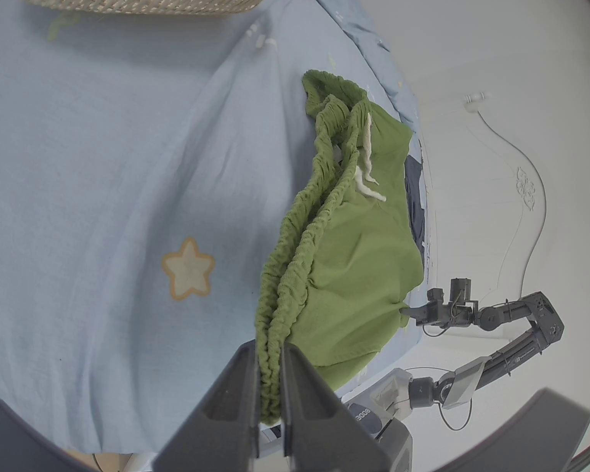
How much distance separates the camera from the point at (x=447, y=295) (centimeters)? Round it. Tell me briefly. The camera is 78 cm from the point at (x=447, y=295).
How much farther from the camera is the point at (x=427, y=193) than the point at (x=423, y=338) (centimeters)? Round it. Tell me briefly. Around 25 cm deeper.
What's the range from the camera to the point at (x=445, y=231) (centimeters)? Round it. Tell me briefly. 90 cm or so.
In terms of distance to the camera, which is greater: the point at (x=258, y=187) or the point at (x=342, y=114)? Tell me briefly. The point at (x=342, y=114) is the farther one.
